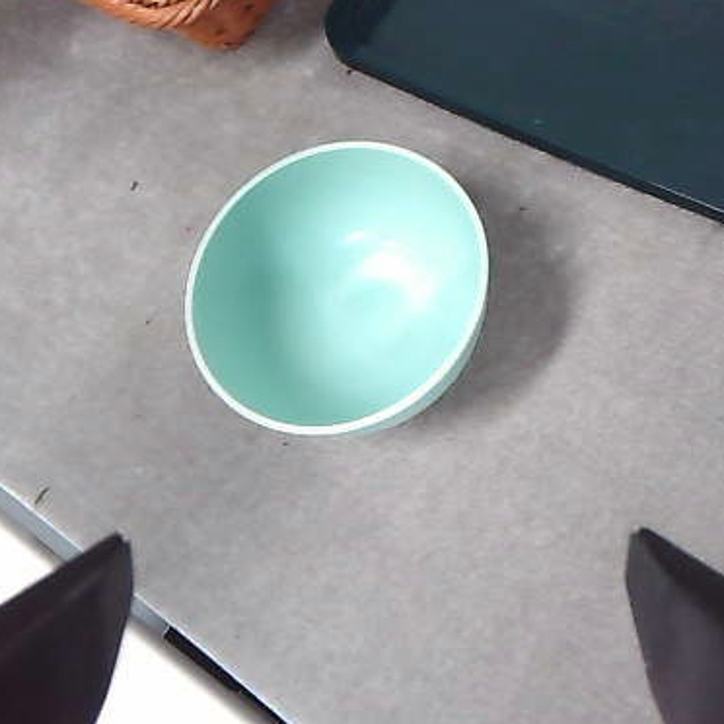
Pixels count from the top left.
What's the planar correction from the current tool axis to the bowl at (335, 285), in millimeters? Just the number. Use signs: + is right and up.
-20, -41
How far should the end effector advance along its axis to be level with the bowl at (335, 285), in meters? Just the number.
0.267
